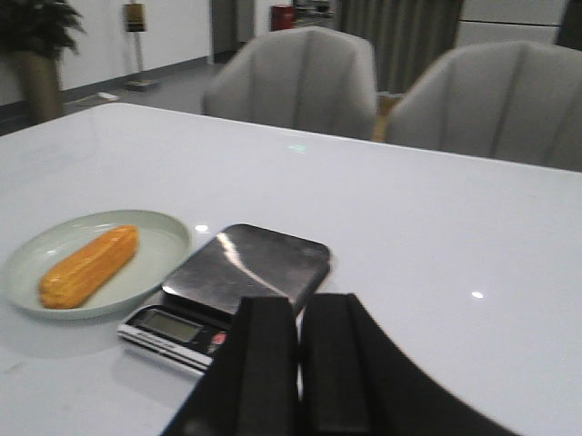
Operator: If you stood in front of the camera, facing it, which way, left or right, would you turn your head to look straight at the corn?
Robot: Right.
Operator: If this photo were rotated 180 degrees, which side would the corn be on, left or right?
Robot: Right.
